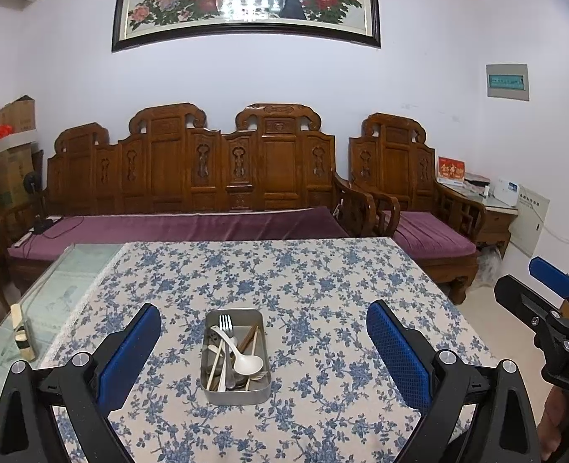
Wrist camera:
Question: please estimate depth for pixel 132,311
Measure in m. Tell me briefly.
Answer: Estimated at 0.55 m.

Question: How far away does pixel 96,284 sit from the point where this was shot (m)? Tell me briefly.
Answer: 0.62 m, roughly.

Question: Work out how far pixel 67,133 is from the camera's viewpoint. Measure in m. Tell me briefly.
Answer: The camera is 1.25 m from pixel 67,133.

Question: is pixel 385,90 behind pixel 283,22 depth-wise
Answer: yes

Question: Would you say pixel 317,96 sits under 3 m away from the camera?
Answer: yes

